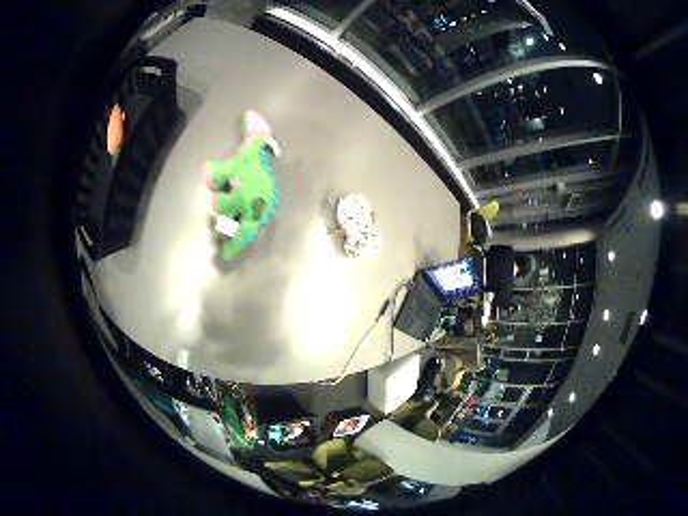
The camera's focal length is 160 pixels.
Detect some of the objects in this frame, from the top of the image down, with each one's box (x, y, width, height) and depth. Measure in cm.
1. green dinosaur plush toy: [204, 110, 76, 150]; 23.3 cm
2. computer monitor: [424, 256, 58, 47]; 65.0 cm

